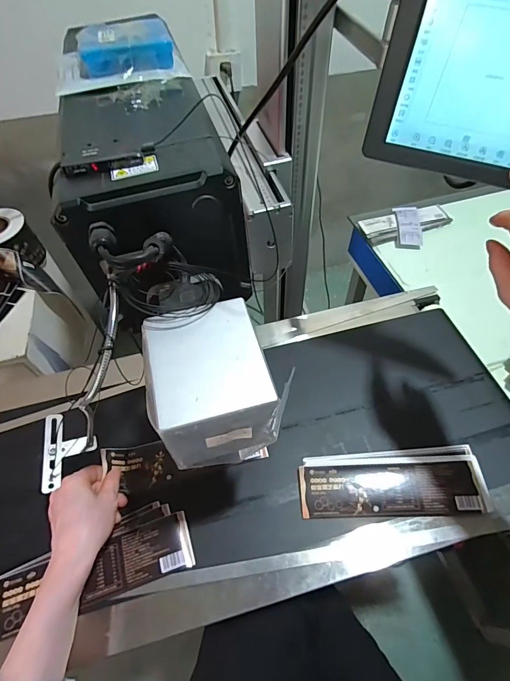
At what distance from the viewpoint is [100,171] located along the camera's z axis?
0.33 m

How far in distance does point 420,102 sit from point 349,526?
0.48 m

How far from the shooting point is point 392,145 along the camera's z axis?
38.3cm

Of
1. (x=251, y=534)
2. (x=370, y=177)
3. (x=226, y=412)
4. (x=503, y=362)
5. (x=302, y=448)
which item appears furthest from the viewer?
(x=370, y=177)

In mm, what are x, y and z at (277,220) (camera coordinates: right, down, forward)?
(35, -182, 547)

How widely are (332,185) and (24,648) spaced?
4.664ft

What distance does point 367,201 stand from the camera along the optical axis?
133.0 cm

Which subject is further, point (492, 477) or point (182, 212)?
point (492, 477)

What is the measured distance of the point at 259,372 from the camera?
0.30 metres

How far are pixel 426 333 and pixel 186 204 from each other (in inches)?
19.02

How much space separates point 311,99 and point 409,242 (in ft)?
1.49

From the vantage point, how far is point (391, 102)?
355mm

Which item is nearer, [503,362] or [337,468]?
[337,468]

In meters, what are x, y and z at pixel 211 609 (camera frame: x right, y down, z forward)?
(-0.051, 0.316, 0.422)

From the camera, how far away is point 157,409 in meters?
0.28

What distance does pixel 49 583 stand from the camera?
36.0cm

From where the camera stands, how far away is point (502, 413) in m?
0.53

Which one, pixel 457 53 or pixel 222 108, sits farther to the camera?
pixel 222 108

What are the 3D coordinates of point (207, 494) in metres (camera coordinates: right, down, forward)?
(-0.065, 0.210, 0.489)

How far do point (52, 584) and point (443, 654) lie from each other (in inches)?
39.96

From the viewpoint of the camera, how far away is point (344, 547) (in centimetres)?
44.4

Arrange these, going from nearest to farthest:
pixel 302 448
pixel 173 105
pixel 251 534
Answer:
pixel 173 105 → pixel 251 534 → pixel 302 448

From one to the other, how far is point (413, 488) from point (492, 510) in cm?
9.8
